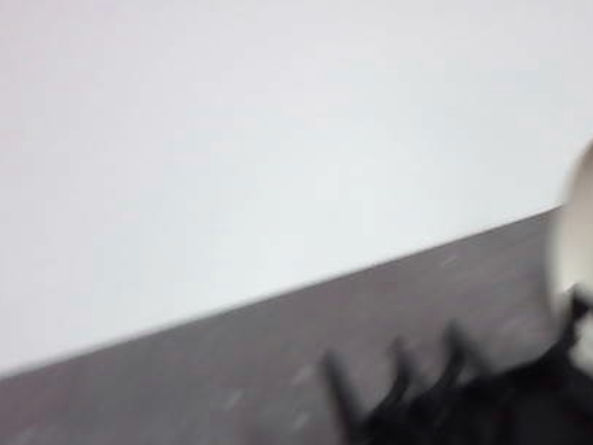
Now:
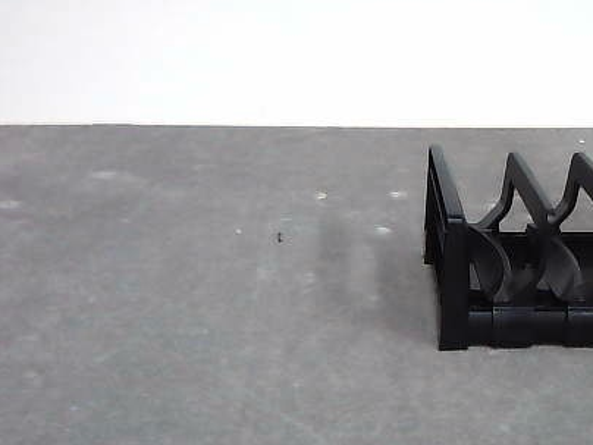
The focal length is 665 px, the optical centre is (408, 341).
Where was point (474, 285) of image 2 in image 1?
out of view
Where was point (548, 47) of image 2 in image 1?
[400, 186]
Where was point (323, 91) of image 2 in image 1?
[210, 280]
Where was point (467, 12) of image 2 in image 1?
[320, 178]
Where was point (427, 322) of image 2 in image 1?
out of view
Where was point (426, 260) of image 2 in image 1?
out of view
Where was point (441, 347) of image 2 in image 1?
out of view
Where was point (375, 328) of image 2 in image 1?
out of view
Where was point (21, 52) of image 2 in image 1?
out of view
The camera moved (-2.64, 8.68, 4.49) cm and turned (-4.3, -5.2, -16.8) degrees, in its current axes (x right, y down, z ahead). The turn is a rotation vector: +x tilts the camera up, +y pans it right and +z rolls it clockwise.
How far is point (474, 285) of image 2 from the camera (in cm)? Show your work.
Match in image 1: out of view, so can't triangulate
Depth ~ 40.8 cm
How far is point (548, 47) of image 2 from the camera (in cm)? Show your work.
Match in image 1: (400, 186)
Lens distortion: small
Without the rotation = (400, 186) rotated by (4.3, 5.2, 16.8) degrees = (514, 145)
Disparity in y = 145 - 47 = 98 px
Pixels from centre = 145 - 341 = -196 px
Depth = (focal length * move down - pixels from centre * move ahead) / disparity = (665 * 8.68 - (-196) * 4.49) / 98 = (5772.2 - (-880.04)) / 98 = 6652.24 / 98 = 67.9 cm
